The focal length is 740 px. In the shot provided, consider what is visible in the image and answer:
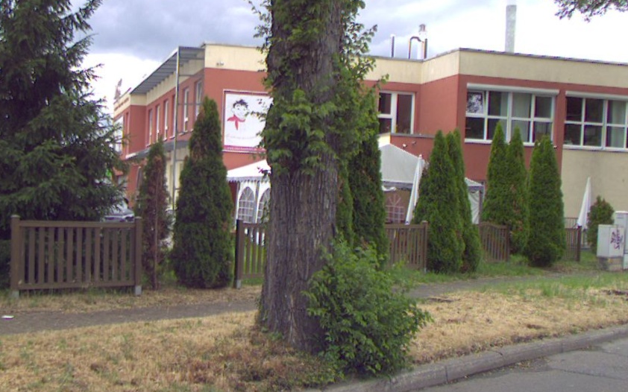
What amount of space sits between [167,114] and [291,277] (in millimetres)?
28477

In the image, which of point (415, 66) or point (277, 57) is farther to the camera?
point (415, 66)

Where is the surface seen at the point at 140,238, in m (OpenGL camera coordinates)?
(-2.54, -0.60, -10.61)

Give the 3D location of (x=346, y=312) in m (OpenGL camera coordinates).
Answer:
(0.27, -1.00, -6.73)

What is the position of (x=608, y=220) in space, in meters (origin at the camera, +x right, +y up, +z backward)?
(8.48, -0.73, -23.81)

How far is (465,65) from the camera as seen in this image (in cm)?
2801

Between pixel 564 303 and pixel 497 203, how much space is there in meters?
8.10

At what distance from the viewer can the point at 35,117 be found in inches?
418

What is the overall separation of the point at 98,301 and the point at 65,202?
2093 mm

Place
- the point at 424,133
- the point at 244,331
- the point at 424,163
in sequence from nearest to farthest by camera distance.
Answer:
1. the point at 244,331
2. the point at 424,163
3. the point at 424,133

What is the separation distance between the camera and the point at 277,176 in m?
6.76

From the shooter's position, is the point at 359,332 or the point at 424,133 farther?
the point at 424,133

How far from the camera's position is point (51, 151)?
11.2m

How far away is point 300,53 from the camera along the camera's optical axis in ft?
21.3

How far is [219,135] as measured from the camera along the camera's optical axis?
1195 cm

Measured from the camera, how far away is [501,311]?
10.6 metres

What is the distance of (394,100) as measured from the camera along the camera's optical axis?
29930 mm

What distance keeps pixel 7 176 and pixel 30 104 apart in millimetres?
1836

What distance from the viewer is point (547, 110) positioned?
30.4m

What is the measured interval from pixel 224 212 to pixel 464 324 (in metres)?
4.27

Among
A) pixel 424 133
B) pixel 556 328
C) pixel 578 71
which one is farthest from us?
pixel 578 71

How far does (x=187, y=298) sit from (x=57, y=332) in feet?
13.8
